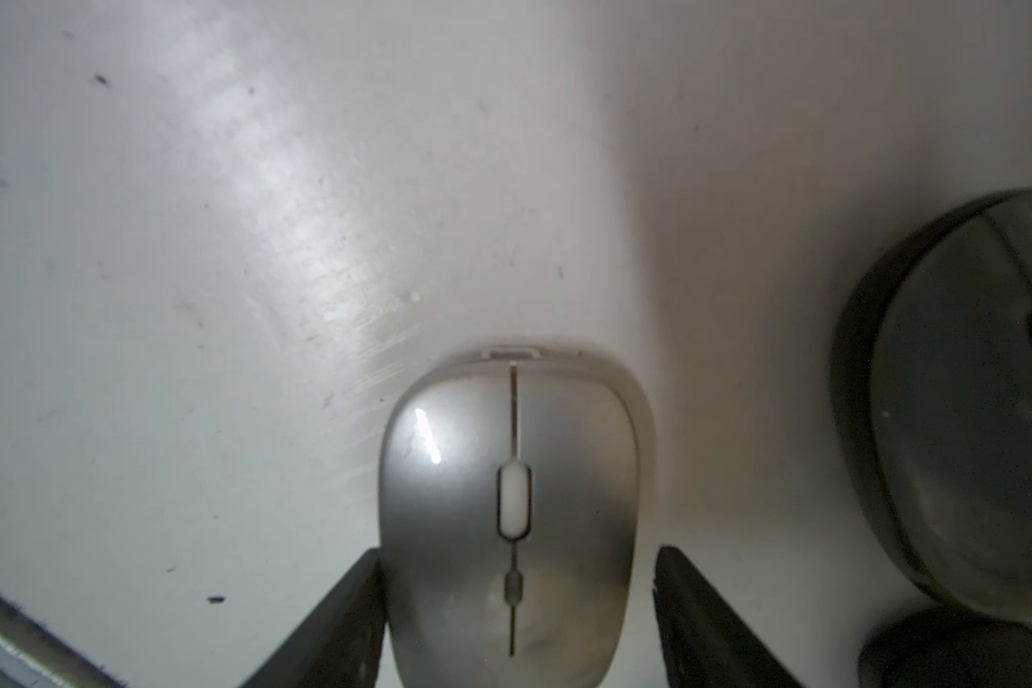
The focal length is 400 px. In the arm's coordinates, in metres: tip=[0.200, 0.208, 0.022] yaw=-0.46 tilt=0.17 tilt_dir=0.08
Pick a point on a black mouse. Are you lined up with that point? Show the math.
Black mouse: pixel (955, 665)
Where the gripper would land: (515, 577)
Gap right in the picture ~ 0.145 m
Gap up in the picture ~ -0.056 m
Picture right, in the arm's axes = (cos(yaw), sin(yaw)) = (cos(-0.46), sin(-0.46)) = (0.896, -0.444)
Picture up, in the arm's axes = (-sin(yaw), cos(yaw)) = (0.444, 0.896)
Move = gap right * picture right + gap up * picture up = 0.145 * (0.896, -0.444) + (-0.056) * (0.444, 0.896) = (0.105, -0.115) m
Target = tip + move = (0.200, 0.208) + (0.105, -0.115) = (0.305, 0.093) m
Length of the move = sqrt(0.105**2 + (-0.115)**2) = 0.156 m
Lined up (within 0.02 m)? 0.156 >= 0.02, so no
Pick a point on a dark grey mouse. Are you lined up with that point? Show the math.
Dark grey mouse: pixel (972, 399)
Where the gripper would land: (515, 577)
Gap right in the picture ~ 0.094 m
Gap up in the picture ~ 0.042 m
Picture right, in the arm's axes = (cos(yaw), sin(yaw)) = (cos(-0.46), sin(-0.46)) = (0.896, -0.444)
Picture up, in the arm's axes = (-sin(yaw), cos(yaw)) = (0.444, 0.896)
Move = gap right * picture right + gap up * picture up = 0.094 * (0.896, -0.444) + 0.042 * (0.444, 0.896) = (0.103, -0.004) m
Target = tip + move = (0.200, 0.208) + (0.103, -0.004) = (0.303, 0.204) m
Length of the move = sqrt(0.103**2 + (-0.004)**2) = 0.103 m
Lined up (within 0.02 m)? 0.103 >= 0.02, so no
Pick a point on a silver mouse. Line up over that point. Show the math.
Silver mouse: pixel (508, 492)
Where the gripper would land: (515, 577)
Gap right in the picture ~ -0.003 m
Gap up in the picture ~ 0.028 m
Picture right, in the arm's axes = (cos(yaw), sin(yaw)) = (cos(-0.46), sin(-0.46)) = (0.896, -0.444)
Picture up, in the arm's axes = (-sin(yaw), cos(yaw)) = (0.444, 0.896)
Move = gap right * picture right + gap up * picture up = -0.003 * (0.896, -0.444) + 0.028 * (0.444, 0.896) = (0.010, 0.026) m
Target = tip + move = (0.200, 0.208) + (0.010, 0.026) = (0.210, 0.234) m
Length of the move = sqrt(0.010**2 + 0.026**2) = 0.028 m
Lined up before the move (within 0.02 m)? 0.028 >= 0.02, so no
